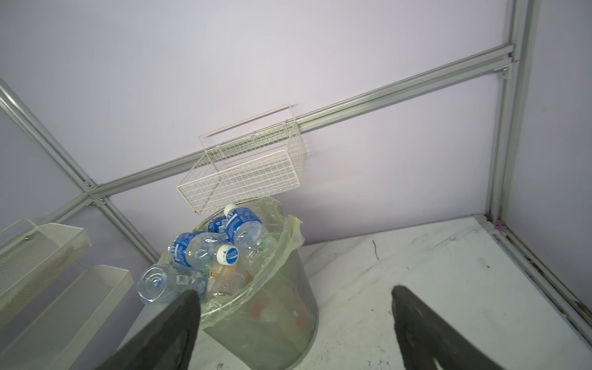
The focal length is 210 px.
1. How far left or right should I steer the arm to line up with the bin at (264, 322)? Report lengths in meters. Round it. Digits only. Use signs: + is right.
-0.04
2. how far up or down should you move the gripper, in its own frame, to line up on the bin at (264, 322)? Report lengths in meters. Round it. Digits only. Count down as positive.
0.26
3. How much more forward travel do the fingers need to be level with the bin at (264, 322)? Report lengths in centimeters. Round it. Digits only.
14
